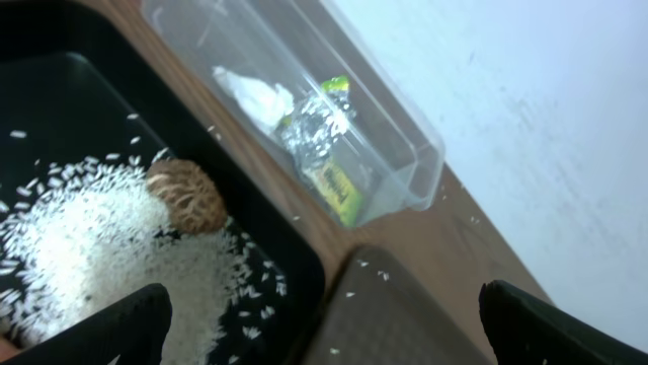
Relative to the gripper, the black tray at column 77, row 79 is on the left.
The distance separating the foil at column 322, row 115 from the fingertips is 262 millimetres.
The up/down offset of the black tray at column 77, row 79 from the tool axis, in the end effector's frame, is 36 millimetres up.
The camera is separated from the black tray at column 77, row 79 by 232 millimetres.
